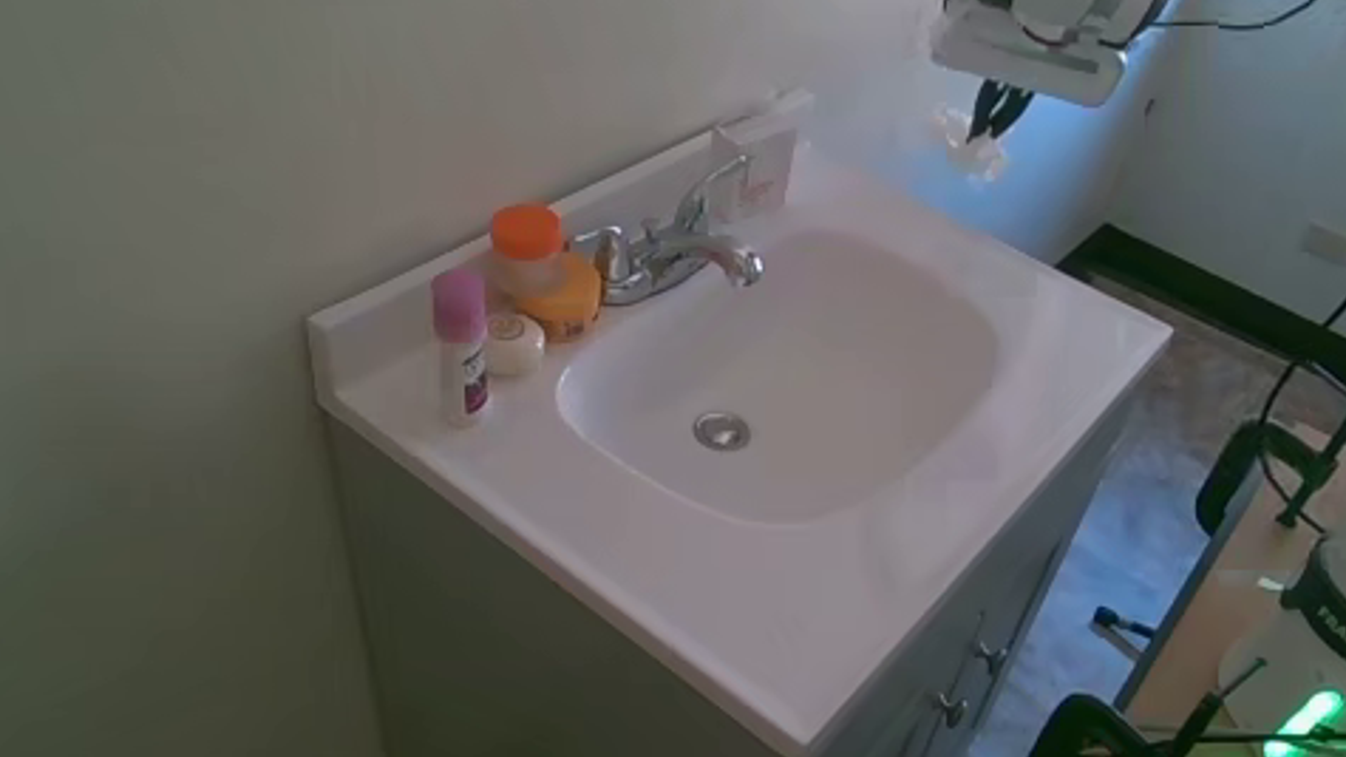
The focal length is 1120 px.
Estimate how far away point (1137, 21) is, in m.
0.949
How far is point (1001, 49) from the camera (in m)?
1.113
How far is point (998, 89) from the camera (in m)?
1.159
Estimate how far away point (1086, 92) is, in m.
1.147
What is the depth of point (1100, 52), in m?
1.099
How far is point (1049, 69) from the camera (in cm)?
112.8
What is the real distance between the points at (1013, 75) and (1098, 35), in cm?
16.9
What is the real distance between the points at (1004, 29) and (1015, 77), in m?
0.059
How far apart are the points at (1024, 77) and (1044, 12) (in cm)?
19.0
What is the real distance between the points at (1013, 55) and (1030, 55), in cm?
1.7
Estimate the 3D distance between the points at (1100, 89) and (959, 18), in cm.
17.2
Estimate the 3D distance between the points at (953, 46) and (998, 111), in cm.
10.2
